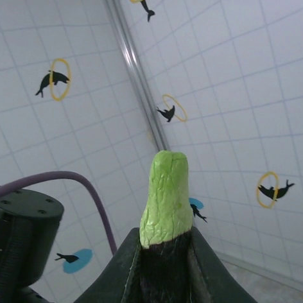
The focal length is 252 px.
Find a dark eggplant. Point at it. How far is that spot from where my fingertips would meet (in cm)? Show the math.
Where the fingertips would meet: pixel (164, 241), depth ≈ 9.5 cm
Dark eggplant: pixel (165, 199), depth ≈ 7.7 cm
Ahead = object depth − fingertip depth = 7.7 − 9.5 = -1.8 cm
Right of the fingertips ≈ 0.0 cm
Down from the fingertips ≈ -1.9 cm
Total distance = √(ahead² + right² + down²) = √((-1.8)² + 0.0² + (-1.9)²) = 2.6 cm
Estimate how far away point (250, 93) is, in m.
0.54
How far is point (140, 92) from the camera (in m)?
0.78
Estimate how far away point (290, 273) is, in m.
0.64
